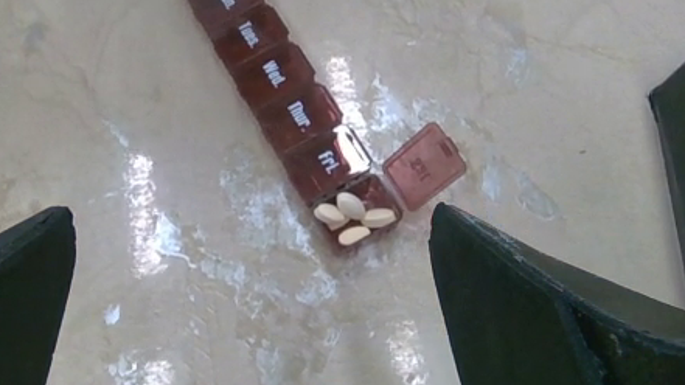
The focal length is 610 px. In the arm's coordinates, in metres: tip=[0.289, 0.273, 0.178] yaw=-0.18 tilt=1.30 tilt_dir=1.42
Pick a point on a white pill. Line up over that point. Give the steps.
White pill: at (353, 207)
Spot straight below the gripper: (290, 319)
Offset right in the picture ≈ 0.033 m
Offset up in the picture ≈ 0.050 m
Picture right, in the arm's axes = (cos(yaw), sin(yaw)) = (cos(-0.18), sin(-0.18)) = (0.984, -0.179)
Picture up, in the arm's axes = (-sin(yaw), cos(yaw)) = (0.179, 0.984)
Move = offset right × picture right + offset up × picture up = 0.033 × (0.984, -0.179) + 0.050 × (0.179, 0.984) = (0.041, 0.043) m
Goal = tip + move = (0.289, 0.273) + (0.041, 0.043) = (0.330, 0.316) m
Distance to move = √(0.041² + 0.043²) = 0.059 m
Lined up to begin with (within 0.02 m)? 0.059 ≥ 0.02, so no
